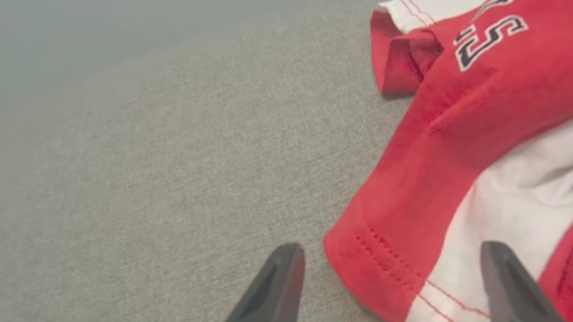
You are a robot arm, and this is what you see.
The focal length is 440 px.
Prompt: What's the z-distance of the point at (316, 173) from the camera?
Response: Approx. 18.7 centimetres.

Prompt: quick q: the point at (500, 108) farther from cam than the point at (210, 90)? True or false?
Response: False.

Prompt: depth of the point at (222, 157)
Response: Approx. 21.8 centimetres.

